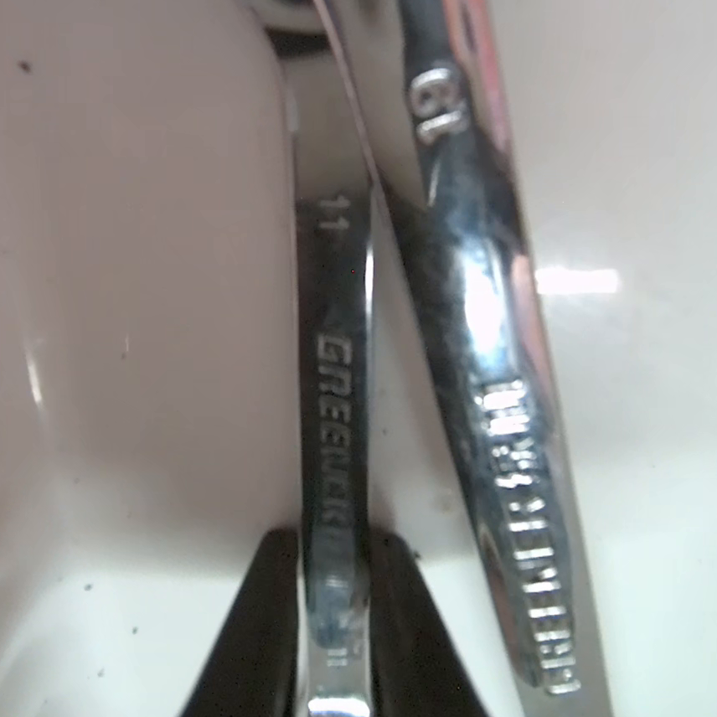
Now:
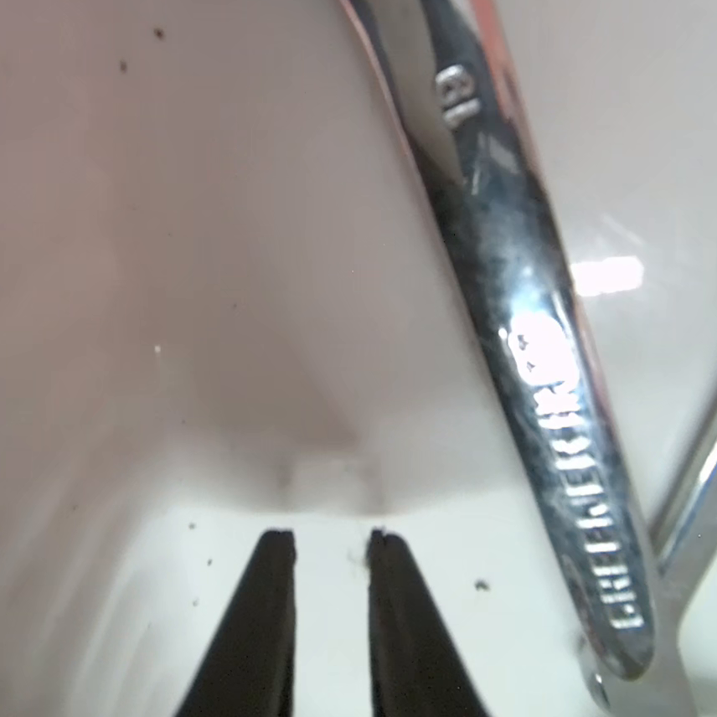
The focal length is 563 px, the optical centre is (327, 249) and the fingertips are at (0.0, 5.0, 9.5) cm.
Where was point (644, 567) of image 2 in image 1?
[584, 636]
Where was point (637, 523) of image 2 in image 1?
[582, 587]
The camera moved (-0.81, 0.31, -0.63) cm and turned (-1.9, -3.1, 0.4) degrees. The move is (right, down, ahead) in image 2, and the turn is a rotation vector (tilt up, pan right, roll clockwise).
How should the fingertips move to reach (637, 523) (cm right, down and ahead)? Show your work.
Same point in image 1: (582, 587)
Lens distortion: small, but non-square pixels can throw off triangulation
Estimated depth ≈ 10.0 cm
Right of the camera ≈ 5.5 cm
Down from the camera ≈ 4.6 cm
Offset = (right, down, depth) - fingertips = (5.5, 4.6, 10.0) - (0.0, 5.0, 9.5) = (5.5, -0.4, 0.5) cm
Between the fingers? no
